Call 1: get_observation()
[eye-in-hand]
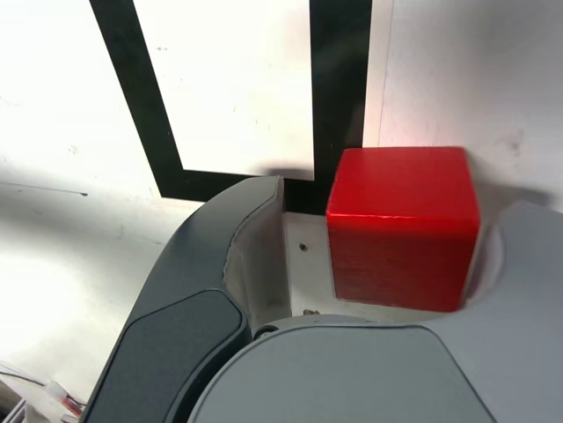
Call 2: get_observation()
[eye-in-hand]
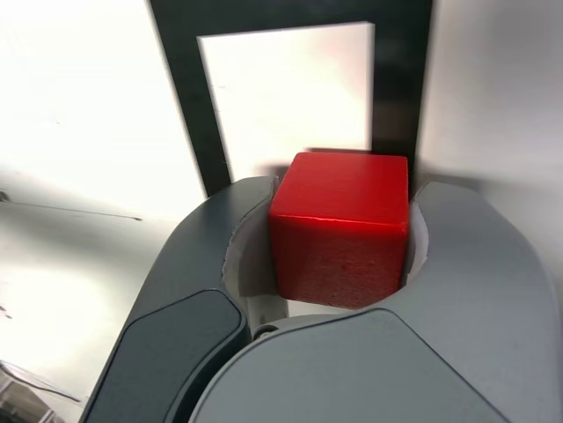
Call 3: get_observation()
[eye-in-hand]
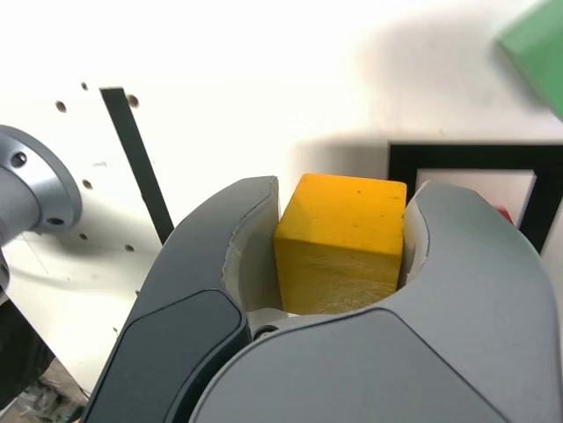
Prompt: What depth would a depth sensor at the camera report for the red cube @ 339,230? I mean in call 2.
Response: ~9.8 centimetres

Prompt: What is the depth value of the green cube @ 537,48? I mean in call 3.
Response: ~13.1 centimetres

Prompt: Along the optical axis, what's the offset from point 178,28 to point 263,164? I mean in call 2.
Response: ~2.4 centimetres

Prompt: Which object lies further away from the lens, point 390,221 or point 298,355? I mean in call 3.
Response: point 390,221

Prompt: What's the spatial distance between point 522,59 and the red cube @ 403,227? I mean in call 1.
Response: ~5.8 centimetres

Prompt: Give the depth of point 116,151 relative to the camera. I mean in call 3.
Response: ~26.1 centimetres

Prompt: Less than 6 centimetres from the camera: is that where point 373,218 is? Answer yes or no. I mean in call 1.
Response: no

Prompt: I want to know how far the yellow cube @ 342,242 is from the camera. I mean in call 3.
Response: ~10.2 centimetres

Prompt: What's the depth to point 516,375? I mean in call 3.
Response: ~5.2 centimetres

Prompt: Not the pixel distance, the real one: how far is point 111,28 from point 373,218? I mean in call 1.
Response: ~11.5 centimetres

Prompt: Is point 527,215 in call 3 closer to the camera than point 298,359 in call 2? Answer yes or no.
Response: no

